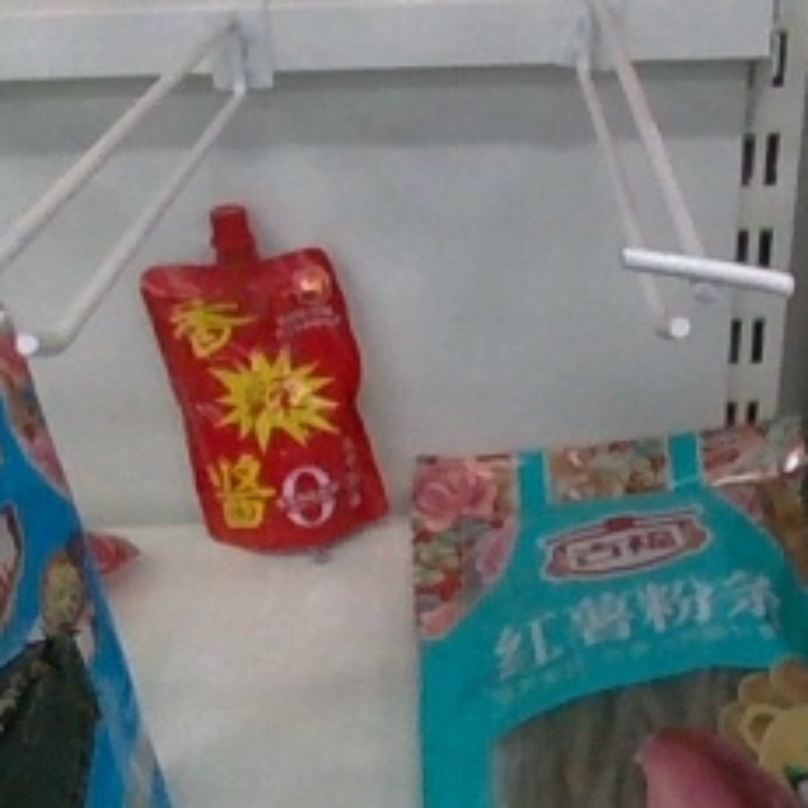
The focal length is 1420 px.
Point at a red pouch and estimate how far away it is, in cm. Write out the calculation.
Location: (264, 386)
Edges: (218, 208), (313, 548)
Size in pixels = √((313 - 218)² + (548 - 208)²) = 353 px
True size ≈ 17.9 cm
Depth = focal length × true size / size in pixels = 1420 × 17.9 / 353 = 72.0 cm
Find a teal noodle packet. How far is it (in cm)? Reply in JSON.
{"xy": [715, 802], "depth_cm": 50.9}
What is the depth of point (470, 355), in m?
0.714
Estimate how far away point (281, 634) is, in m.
0.672
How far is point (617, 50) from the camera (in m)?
0.604
